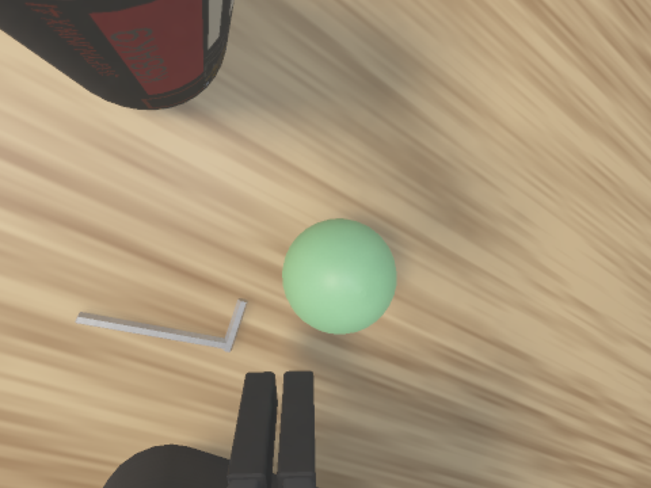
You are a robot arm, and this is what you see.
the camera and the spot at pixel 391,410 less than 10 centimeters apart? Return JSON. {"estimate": false}
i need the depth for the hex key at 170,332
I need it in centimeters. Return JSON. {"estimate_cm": 12.3}
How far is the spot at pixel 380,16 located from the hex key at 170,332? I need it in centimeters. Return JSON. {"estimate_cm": 14.3}
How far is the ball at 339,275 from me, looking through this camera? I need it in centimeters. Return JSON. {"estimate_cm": 10.3}
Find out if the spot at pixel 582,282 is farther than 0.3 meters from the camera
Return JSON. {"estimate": false}
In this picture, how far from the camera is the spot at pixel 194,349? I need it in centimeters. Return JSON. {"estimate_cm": 13.1}
